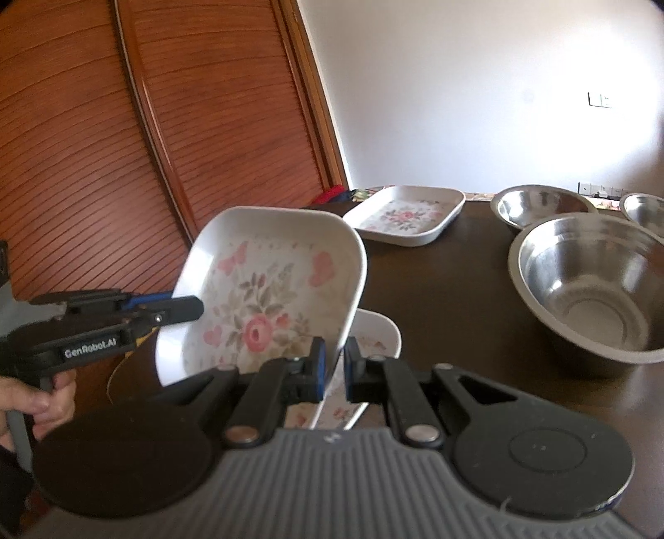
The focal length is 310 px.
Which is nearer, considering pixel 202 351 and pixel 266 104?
pixel 202 351

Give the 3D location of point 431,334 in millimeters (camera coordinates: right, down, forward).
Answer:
(77, 49, 239)

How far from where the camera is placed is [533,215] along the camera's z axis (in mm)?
319

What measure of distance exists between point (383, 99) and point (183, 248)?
1.735 meters

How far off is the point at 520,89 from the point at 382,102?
96.3cm

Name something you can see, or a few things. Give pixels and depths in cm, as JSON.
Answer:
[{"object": "dark table", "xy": [448, 290], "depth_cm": 27.5}, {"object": "floral plate", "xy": [266, 290], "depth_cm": 16.9}]

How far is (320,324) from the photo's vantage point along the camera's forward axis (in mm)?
145

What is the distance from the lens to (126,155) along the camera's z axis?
0.663 meters

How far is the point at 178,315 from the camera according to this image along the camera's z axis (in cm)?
17.6

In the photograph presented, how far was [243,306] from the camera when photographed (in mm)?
173

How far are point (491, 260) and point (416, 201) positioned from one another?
191 mm

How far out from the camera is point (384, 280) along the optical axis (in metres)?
0.316

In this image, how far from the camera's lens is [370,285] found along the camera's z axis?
31.6 centimetres

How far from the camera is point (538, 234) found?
0.215 m

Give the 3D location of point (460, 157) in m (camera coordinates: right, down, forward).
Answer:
(0.832, -0.786, 1.851)

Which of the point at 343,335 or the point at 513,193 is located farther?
the point at 513,193

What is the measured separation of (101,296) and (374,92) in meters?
2.185
